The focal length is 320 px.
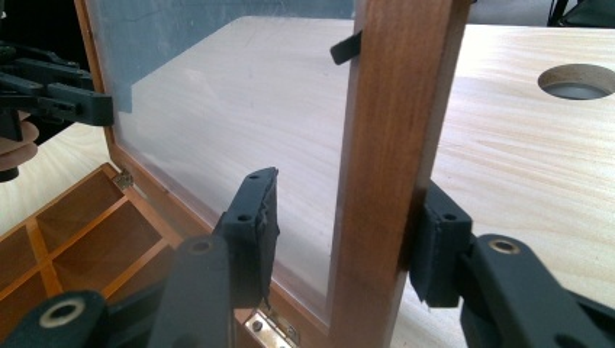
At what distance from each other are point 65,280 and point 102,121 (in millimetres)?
108

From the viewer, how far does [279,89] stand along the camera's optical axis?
0.09 metres

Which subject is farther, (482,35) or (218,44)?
(482,35)

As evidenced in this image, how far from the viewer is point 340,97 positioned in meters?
0.08

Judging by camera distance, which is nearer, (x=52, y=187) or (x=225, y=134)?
(x=225, y=134)

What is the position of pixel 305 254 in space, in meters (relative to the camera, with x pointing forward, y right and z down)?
(0.106, 0.000, 0.027)

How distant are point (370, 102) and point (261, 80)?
41mm

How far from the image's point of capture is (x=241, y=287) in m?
0.08

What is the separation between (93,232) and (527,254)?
23.6 centimetres

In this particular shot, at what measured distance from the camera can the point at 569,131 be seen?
8.44 inches

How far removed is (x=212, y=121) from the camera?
13.9 centimetres

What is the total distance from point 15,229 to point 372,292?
266mm

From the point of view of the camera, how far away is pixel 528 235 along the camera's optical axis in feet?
0.57

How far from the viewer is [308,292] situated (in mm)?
112

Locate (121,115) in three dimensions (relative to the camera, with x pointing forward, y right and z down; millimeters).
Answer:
(225, -133, -43)

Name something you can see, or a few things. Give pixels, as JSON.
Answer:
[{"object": "hinges", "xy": [271, 329]}]

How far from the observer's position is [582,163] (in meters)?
0.20

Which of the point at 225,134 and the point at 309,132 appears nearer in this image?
the point at 309,132
